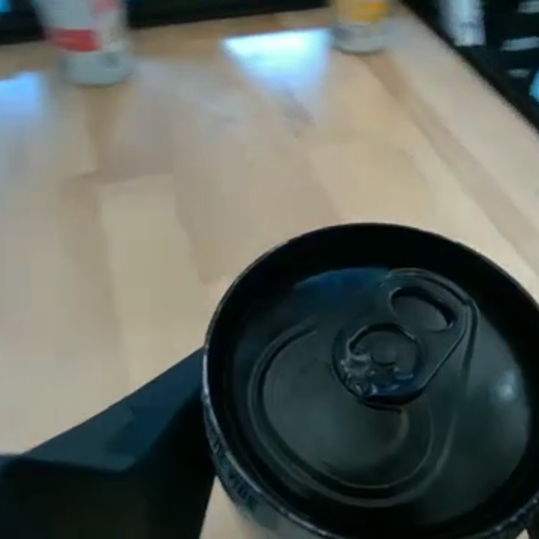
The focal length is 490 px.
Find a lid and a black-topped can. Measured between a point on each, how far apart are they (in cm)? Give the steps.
Lid: at (385, 427), depth ~ 6.6 cm
Black-topped can: at (388, 381), depth ~ 6.8 cm
Gap across the image ~ 0.6 cm
Depth gap = 6.8 - 6.6 = 0.2 cm
Straight-line distance = sqrt(gap across the image**2 + depth gap**2) = sqrt(0.6**2 + 0.2**2) = 0.6 cm
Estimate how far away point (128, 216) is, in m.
0.302
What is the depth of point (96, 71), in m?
0.373
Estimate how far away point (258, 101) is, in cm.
38.7
